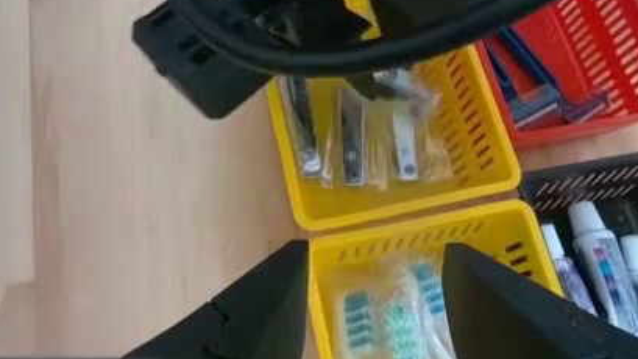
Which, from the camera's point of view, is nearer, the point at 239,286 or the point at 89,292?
the point at 239,286

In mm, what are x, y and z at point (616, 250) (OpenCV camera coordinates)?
(163, 39, 269)

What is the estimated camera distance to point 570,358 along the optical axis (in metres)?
0.060

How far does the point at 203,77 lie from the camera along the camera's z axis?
16.7cm

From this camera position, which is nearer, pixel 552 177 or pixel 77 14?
pixel 552 177

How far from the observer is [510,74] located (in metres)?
0.328

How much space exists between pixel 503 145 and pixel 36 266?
0.247 m

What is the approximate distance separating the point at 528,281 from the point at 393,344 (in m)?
0.156

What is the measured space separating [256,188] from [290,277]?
0.209 metres

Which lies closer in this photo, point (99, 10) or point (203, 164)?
point (203, 164)

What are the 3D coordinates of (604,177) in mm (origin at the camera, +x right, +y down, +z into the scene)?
(154, -1, 266)

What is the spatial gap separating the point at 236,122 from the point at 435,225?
13.7cm

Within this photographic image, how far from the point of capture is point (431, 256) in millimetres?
256

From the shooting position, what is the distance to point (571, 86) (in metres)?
0.330

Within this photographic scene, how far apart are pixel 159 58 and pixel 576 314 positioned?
0.148m

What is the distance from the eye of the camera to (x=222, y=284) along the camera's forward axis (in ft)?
0.894

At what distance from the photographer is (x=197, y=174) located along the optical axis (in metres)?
0.292

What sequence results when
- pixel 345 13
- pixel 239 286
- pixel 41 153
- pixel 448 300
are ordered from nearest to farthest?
pixel 239 286
pixel 448 300
pixel 345 13
pixel 41 153

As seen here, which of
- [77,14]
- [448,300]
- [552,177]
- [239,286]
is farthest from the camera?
[77,14]

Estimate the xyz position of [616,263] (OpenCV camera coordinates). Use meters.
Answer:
(0.160, 0.045, 0.265)

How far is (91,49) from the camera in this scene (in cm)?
31.3

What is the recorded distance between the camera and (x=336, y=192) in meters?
0.290

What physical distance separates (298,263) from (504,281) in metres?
0.036
